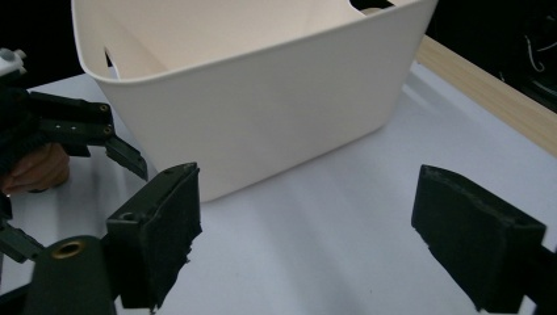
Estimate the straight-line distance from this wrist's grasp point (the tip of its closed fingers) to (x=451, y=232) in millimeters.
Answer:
54

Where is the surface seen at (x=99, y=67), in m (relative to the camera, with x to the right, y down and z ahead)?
(-0.115, -0.058, 0.183)

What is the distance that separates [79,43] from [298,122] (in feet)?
0.510

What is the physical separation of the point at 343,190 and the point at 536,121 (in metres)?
0.246

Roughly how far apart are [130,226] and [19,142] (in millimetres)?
218

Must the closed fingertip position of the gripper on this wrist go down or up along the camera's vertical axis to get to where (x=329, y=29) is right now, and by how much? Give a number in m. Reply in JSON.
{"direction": "up", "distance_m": 0.085}

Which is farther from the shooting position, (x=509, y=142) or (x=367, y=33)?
(x=509, y=142)

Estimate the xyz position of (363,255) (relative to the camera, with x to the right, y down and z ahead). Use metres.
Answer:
(0.070, 0.081, 0.236)

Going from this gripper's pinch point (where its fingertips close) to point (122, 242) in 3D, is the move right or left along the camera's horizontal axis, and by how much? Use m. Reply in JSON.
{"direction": "left", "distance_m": 0.043}

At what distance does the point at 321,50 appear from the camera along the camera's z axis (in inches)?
7.26

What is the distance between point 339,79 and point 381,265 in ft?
0.498

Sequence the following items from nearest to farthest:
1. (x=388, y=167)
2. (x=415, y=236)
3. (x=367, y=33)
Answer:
(x=367, y=33) → (x=415, y=236) → (x=388, y=167)

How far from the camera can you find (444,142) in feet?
0.998

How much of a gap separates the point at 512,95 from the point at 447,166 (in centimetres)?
16.0

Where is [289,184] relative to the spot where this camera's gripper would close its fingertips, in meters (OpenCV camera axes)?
(0.003, 0.020, 0.168)

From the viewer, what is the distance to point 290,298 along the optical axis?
0.715 ft

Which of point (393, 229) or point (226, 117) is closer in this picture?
point (226, 117)

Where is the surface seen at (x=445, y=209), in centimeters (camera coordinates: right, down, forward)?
(4.7, 1.5, 8.0)

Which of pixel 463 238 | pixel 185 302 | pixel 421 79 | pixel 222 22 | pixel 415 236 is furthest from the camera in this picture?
pixel 421 79

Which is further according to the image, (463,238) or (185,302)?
(185,302)

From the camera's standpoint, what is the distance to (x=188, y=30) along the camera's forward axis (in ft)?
1.022

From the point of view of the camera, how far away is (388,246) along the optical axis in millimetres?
239

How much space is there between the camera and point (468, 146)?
300 millimetres

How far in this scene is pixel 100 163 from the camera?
30.7cm

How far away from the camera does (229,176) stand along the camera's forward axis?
25.0 centimetres

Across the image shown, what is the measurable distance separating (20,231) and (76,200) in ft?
0.325

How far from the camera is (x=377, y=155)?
29.8 centimetres
